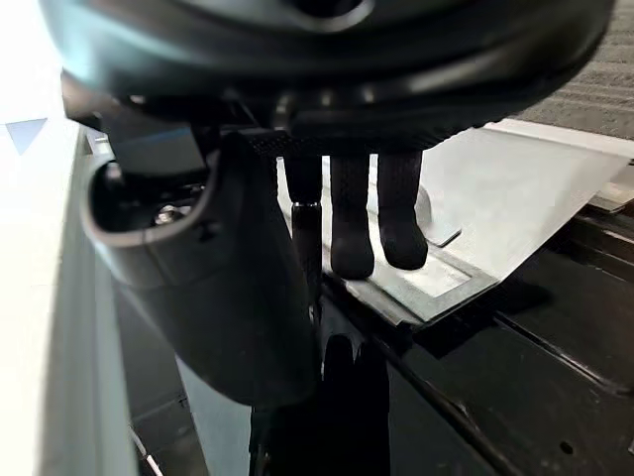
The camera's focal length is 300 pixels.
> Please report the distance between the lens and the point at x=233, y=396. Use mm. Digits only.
73
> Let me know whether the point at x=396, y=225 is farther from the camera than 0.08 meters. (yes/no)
Yes.
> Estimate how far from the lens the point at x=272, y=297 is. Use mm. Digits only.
66
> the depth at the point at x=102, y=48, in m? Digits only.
0.043
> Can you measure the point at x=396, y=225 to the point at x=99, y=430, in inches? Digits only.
5.0
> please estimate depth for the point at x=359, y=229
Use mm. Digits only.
129
